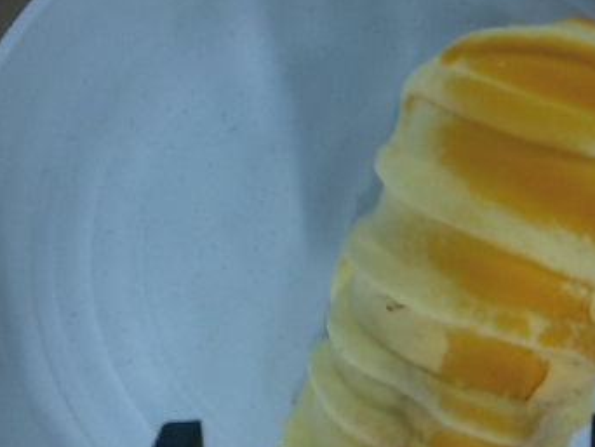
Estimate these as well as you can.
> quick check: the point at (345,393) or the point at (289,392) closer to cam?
point at (345,393)
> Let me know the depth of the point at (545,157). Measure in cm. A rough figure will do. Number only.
14
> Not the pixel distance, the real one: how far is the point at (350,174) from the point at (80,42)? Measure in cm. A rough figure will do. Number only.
7
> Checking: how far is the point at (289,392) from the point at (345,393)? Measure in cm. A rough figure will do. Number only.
6
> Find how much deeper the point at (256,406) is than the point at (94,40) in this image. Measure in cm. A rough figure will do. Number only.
4
